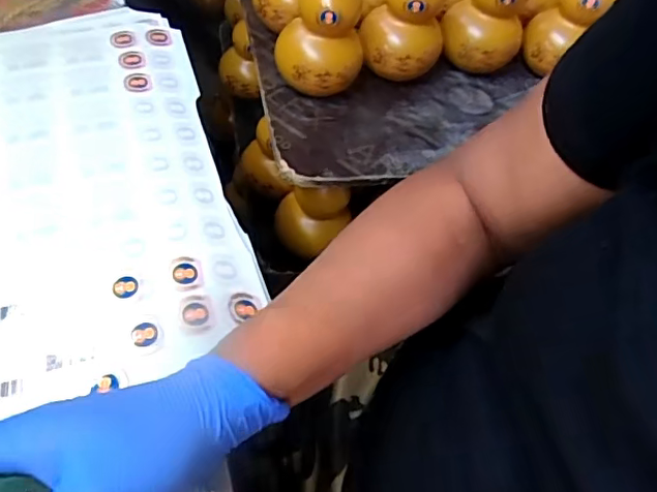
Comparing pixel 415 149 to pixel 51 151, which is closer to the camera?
pixel 51 151

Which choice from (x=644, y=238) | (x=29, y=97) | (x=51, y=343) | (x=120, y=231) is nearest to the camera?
(x=644, y=238)

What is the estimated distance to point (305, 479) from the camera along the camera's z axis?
43.0 cm

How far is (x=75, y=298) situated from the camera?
36.8 centimetres

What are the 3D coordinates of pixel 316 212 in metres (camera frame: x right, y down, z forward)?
(-0.017, -0.042, 0.697)

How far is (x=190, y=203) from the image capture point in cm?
42.7

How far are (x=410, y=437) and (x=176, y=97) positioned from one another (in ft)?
1.102

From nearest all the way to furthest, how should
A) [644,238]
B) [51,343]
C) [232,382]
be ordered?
1. [644,238]
2. [232,382]
3. [51,343]

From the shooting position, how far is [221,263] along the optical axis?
1.326 ft

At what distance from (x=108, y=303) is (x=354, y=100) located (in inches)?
16.99

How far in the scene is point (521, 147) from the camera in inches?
11.95

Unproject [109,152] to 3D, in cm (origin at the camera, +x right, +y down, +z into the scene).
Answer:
(-17.3, -7.4, 43.1)

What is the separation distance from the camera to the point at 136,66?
50.4cm

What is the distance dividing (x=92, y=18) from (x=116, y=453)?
46.1cm

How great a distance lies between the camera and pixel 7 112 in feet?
1.454

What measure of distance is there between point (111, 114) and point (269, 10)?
325mm

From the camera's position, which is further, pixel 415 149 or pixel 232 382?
pixel 415 149

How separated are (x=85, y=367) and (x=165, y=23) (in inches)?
14.17

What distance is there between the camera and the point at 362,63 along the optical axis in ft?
2.256

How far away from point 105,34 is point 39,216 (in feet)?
0.761

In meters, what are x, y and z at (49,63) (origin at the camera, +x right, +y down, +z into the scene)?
(-0.255, -0.167, 0.490)

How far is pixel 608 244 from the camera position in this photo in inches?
9.32

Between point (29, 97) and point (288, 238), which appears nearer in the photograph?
point (29, 97)
